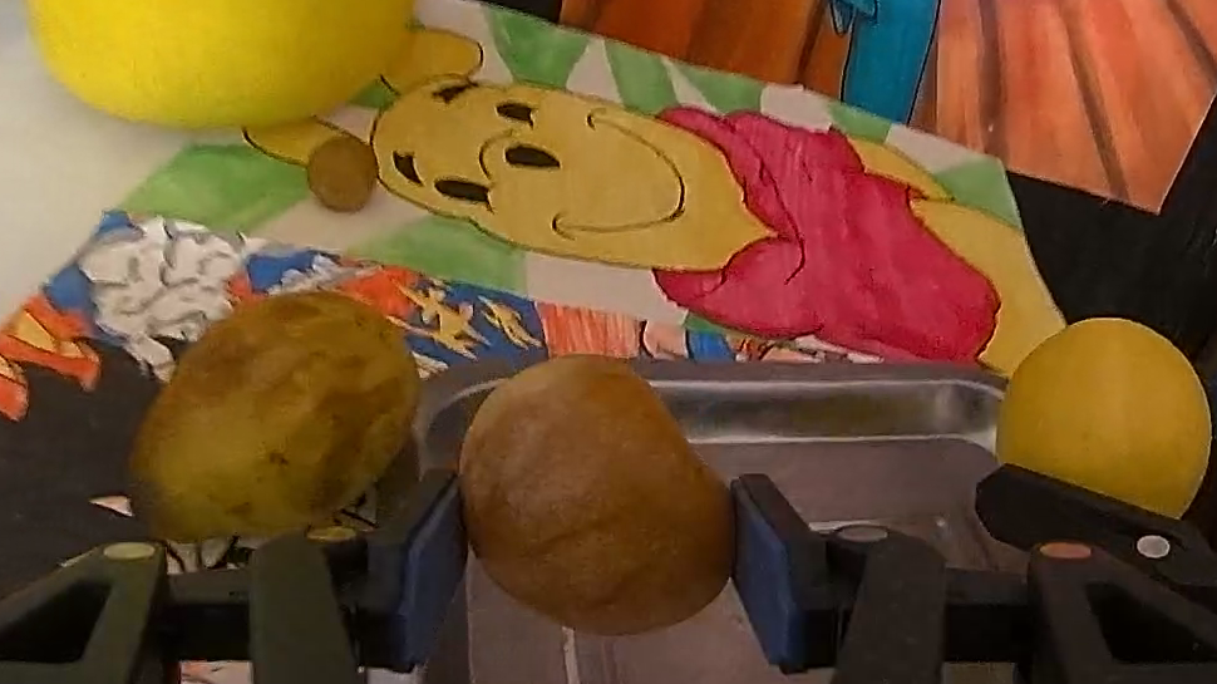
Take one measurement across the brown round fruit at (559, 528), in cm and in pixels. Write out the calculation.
Physical size ≈ 3.5 cm
Endpoints: (492, 578), (684, 436)
Apparent size = √((684 − 492)² + (578 − 436)²) = 239 px
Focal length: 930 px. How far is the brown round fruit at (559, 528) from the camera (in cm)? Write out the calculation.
Depth = focal length × physical size ÷ apparent size = 930 × 3.5 ÷ 239 = 13.6 cm
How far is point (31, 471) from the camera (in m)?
0.20
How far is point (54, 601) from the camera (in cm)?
7.8
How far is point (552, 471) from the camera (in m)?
0.13
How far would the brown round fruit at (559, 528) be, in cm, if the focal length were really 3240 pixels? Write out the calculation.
Depth = focal length × physical size ÷ apparent size = 3240 × 3.5 ÷ 239 = 47.4 cm
